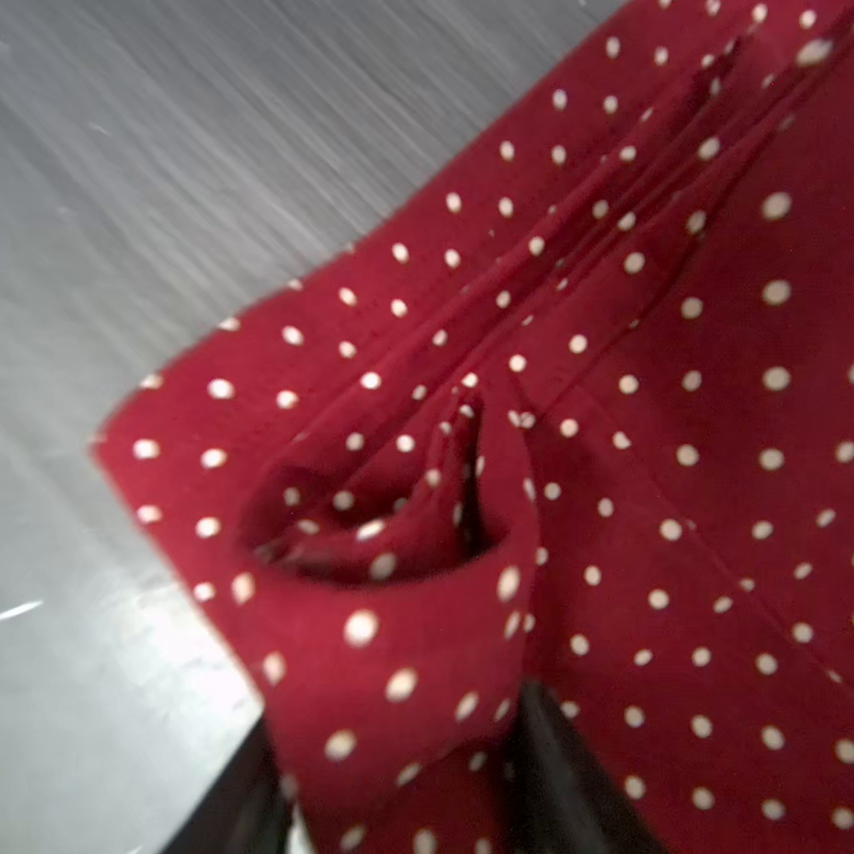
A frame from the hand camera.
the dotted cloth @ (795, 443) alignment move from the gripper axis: 9 centimetres right, then 4 centimetres up
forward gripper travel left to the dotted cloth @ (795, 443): 3 centimetres
